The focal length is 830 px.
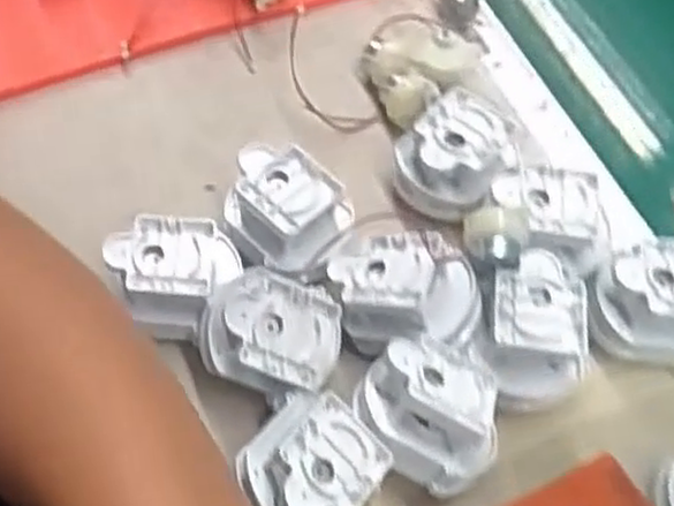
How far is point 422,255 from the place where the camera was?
1.403 ft

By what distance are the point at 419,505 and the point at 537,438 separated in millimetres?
71

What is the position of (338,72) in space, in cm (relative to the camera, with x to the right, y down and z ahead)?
(-0.1, -12.2, 58.1)

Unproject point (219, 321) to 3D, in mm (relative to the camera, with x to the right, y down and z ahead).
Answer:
(-58, 34, 402)

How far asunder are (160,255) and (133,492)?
18.6 centimetres

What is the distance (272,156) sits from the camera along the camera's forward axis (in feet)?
1.488

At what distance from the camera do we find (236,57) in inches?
21.56

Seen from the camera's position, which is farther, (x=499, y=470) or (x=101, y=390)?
(x=499, y=470)

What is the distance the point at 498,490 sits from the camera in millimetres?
420

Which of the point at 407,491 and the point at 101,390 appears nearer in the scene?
the point at 101,390

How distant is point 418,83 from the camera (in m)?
0.518

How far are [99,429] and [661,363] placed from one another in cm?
31.5

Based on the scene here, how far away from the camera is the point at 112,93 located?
20.72 inches

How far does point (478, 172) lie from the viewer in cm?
46.6

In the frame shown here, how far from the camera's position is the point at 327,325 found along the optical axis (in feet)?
1.336

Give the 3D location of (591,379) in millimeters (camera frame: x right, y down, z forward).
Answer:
(132, 68, 452)

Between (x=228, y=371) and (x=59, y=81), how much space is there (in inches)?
9.54

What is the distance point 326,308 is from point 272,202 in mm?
67

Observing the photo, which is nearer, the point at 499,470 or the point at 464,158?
the point at 499,470

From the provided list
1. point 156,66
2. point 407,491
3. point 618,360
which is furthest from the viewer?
point 156,66

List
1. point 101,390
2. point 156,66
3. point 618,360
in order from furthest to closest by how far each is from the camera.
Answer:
point 156,66, point 618,360, point 101,390

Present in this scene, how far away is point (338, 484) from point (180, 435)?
4.47 inches

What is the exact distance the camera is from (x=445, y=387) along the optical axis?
0.391 meters
